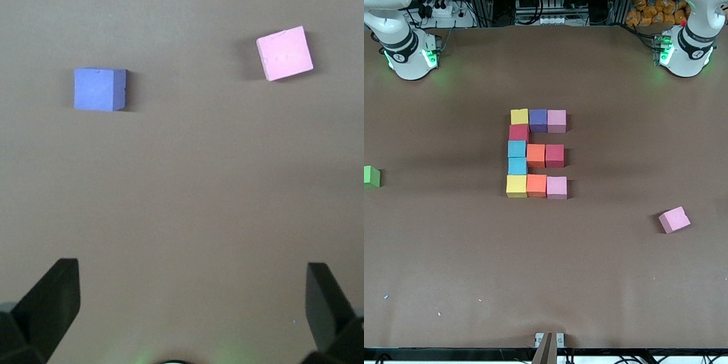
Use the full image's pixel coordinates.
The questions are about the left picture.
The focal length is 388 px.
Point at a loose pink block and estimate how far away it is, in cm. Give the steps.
Location: (285, 53)
Opposite edges: (261, 60), (308, 47)
Size in pixels = √((308 - 261)² + (60 - 47)²) = 49 px
Real size ≈ 6.5 cm
Distance = focal length × real size / size in pixels = 388 × 6.5 / 49 = 51.5 cm
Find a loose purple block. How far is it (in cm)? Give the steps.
Location: (98, 88)
Opposite edges: (74, 89), (126, 89)
Size in pixels = 126 - 74 = 52 px
Real size ≈ 7.5 cm
Distance = focal length × real size / size in pixels = 388 × 7.5 / 52 = 56.0 cm
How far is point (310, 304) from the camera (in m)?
0.145
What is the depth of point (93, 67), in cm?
60.8
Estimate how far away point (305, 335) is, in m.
0.675
